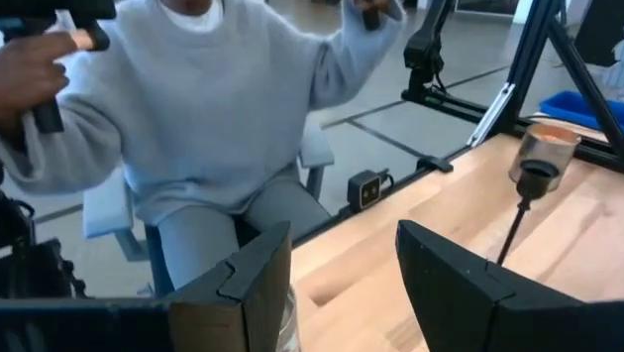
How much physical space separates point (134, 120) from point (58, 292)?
292 mm

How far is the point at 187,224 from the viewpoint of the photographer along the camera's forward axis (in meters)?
0.689

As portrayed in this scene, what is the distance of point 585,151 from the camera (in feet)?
2.024

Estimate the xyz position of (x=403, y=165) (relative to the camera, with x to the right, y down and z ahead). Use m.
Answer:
(0.635, -0.076, 2.227)

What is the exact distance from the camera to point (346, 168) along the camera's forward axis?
222.2 cm

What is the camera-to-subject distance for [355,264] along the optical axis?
1.368ft

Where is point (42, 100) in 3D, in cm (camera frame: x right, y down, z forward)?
(-29.1, -8.1, 34.2)

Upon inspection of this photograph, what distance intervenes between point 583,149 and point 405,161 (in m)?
1.665

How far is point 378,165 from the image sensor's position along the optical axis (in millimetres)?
2235

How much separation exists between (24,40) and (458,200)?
1.943ft

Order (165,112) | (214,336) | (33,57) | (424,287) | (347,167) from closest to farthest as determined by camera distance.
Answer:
1. (214,336)
2. (424,287)
3. (33,57)
4. (165,112)
5. (347,167)

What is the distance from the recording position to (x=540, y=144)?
510 mm

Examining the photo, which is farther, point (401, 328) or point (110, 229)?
point (110, 229)

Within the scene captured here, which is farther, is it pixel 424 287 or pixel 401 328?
pixel 401 328

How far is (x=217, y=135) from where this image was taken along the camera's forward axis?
2.109 feet

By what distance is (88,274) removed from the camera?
4.424ft

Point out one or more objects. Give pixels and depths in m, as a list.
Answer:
- grey sweater (222,116): 0.626 m

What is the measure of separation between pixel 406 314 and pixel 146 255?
67.7 cm
